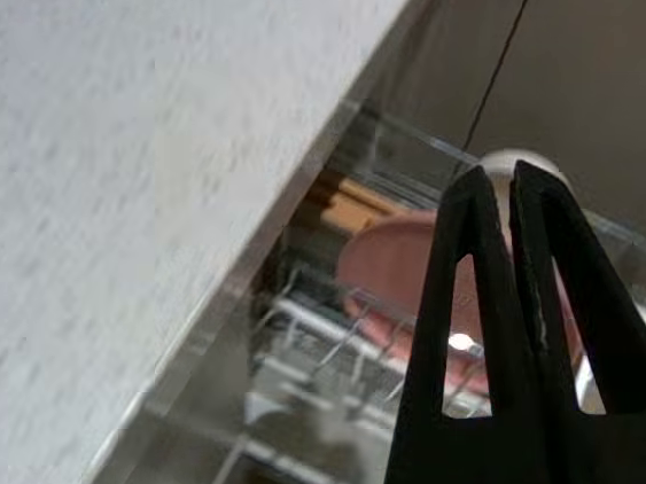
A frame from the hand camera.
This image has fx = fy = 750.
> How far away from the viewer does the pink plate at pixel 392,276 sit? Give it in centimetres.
The pink plate at pixel 392,276 sits about 61.7cm away.
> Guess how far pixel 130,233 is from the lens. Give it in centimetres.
It's roughly 29.4cm from the lens.
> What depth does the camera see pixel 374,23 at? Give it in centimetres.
Pixel 374,23 sits about 36.5cm away.
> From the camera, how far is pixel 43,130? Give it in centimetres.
I'd say 31.4cm.
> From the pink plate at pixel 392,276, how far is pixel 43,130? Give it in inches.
They're about 13.9in apart.
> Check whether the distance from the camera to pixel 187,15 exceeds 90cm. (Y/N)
N
